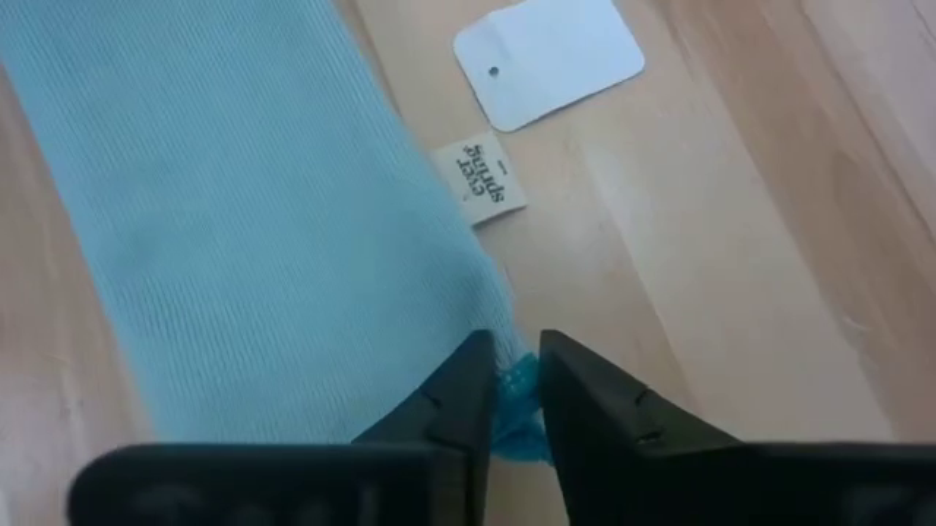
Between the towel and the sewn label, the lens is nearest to the towel.
